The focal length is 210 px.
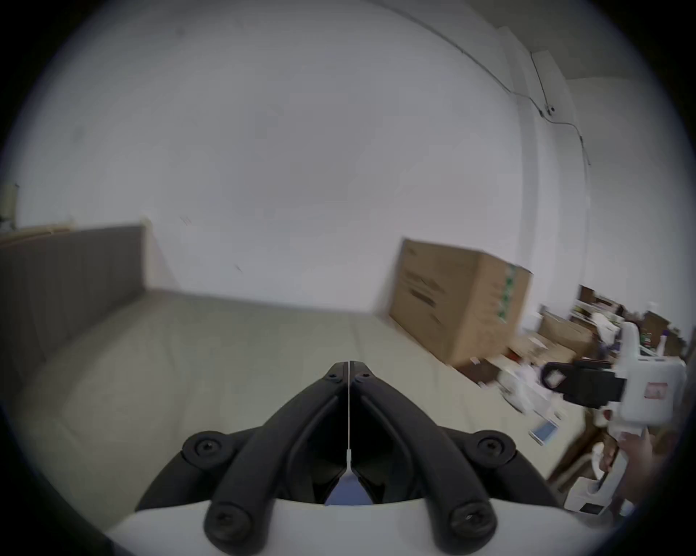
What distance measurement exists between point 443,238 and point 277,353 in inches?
47.11

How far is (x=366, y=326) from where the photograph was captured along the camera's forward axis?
3.749 feet

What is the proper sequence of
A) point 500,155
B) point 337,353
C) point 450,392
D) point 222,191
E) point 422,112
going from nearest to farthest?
1. point 450,392
2. point 337,353
3. point 222,191
4. point 422,112
5. point 500,155

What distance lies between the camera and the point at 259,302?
1079 mm

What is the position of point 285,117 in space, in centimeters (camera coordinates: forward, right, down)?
(88.6, -34.9, -90.3)

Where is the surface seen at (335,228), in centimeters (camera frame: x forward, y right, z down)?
(110.5, -6.8, -27.4)

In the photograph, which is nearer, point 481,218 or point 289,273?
point 289,273

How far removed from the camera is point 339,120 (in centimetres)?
96.2

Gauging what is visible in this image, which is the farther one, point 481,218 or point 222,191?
point 481,218

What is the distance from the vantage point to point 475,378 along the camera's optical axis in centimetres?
69.2

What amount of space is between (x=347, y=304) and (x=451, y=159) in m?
1.23

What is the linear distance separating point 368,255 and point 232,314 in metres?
0.81

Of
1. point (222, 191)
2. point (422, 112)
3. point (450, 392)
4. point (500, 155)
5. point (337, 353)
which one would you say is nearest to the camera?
point (450, 392)

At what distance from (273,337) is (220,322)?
0.28 metres

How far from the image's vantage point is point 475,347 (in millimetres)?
742

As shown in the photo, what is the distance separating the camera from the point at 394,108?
1.01 meters

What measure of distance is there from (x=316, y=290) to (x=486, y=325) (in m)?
0.88

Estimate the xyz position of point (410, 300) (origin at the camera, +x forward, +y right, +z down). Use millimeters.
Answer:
(1191, 371, 128)

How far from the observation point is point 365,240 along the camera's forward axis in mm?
1161

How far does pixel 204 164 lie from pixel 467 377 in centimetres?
165.6

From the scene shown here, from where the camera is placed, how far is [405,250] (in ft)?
4.03

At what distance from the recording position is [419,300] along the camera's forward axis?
3.658ft

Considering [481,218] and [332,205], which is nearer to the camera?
[332,205]
